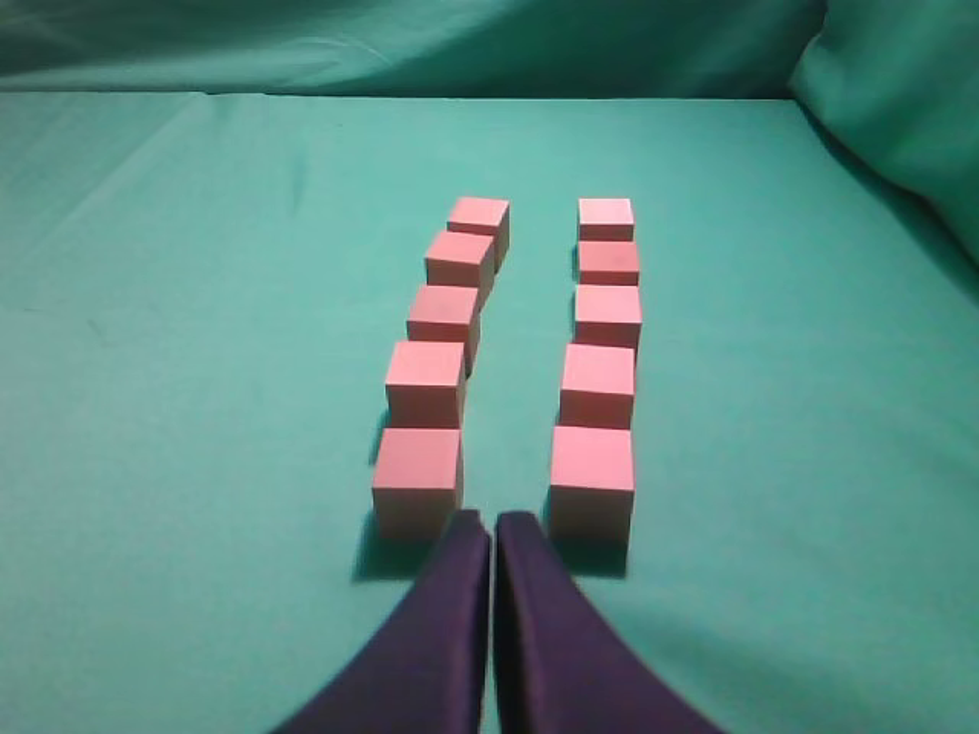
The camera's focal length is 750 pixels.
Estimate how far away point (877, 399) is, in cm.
32.8
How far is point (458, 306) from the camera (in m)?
0.344
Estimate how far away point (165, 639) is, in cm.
24.5
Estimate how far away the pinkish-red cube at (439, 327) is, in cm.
36.5
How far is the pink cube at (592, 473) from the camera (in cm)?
27.0
